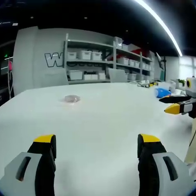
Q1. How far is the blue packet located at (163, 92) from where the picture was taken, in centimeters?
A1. 51.2cm

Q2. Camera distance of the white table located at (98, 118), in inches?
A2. 10.9in

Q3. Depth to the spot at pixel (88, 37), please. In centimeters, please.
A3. 265.8cm

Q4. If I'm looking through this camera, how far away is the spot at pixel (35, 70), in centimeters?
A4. 206.3cm

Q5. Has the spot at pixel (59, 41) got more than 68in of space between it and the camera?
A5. Yes

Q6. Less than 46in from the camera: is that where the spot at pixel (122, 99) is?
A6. Yes

